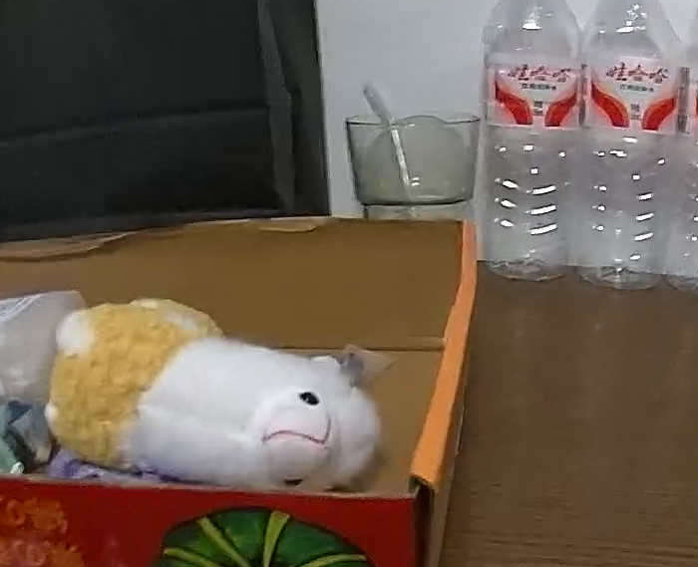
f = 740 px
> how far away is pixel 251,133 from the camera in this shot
It's about 425 mm away.
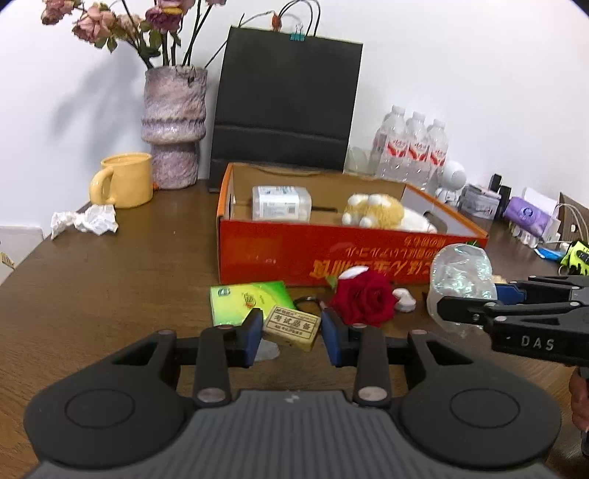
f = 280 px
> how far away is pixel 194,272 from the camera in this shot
It's about 274 mm away.
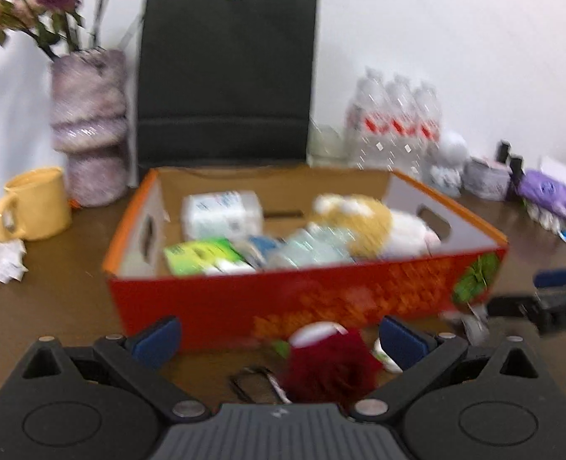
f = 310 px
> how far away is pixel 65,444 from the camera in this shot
It's about 37 mm away.
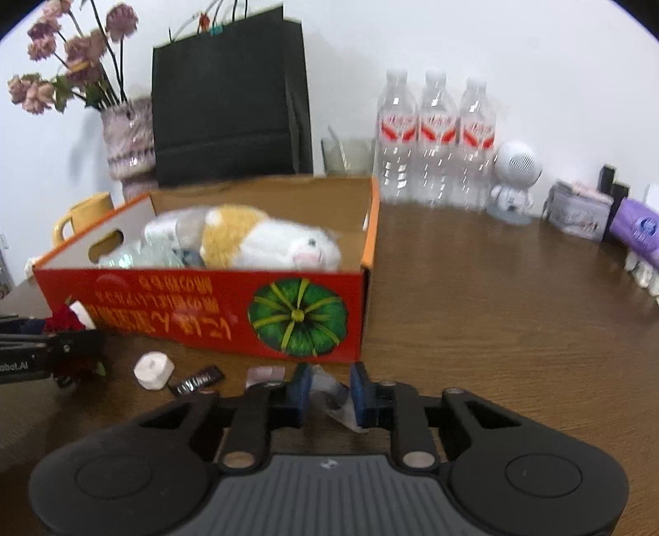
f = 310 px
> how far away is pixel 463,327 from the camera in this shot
It's about 223 mm away.
